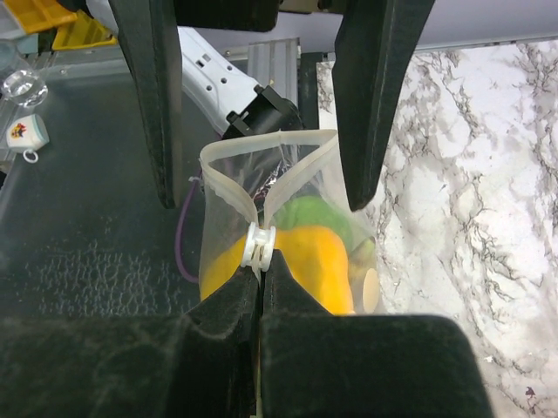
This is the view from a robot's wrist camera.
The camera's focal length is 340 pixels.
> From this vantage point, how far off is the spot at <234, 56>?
I'd say 64.5 cm.
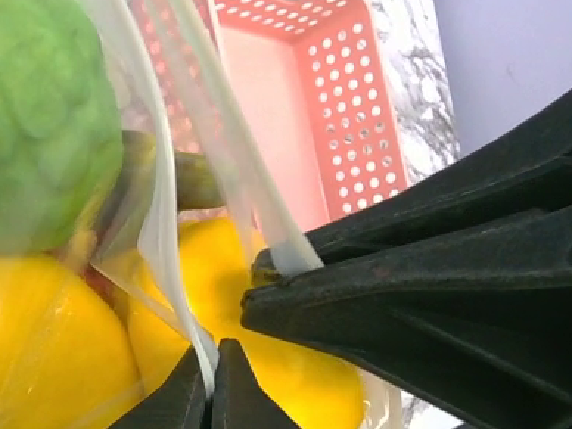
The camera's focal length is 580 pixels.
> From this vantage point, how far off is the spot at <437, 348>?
I'd say 14.2 cm.
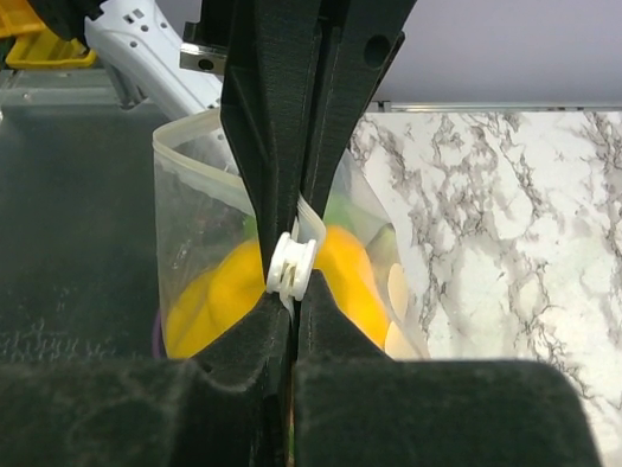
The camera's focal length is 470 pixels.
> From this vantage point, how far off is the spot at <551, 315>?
I'd say 48.0 cm.
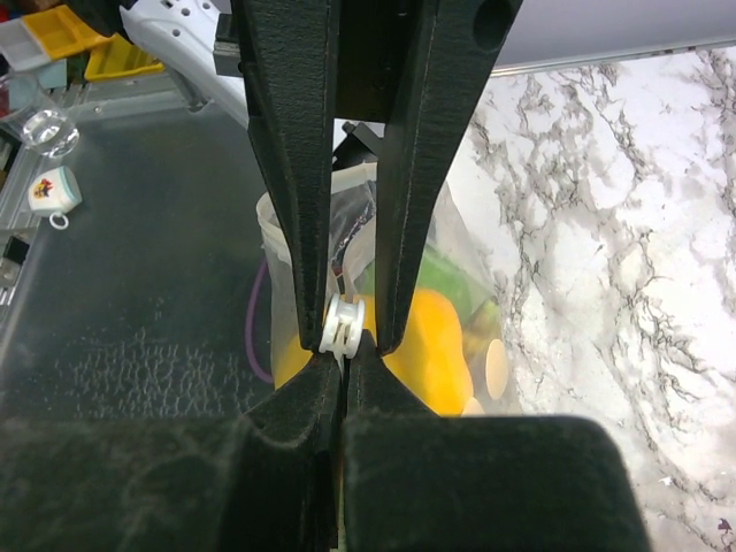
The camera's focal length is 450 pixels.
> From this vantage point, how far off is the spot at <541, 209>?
I'd say 49.1 cm.
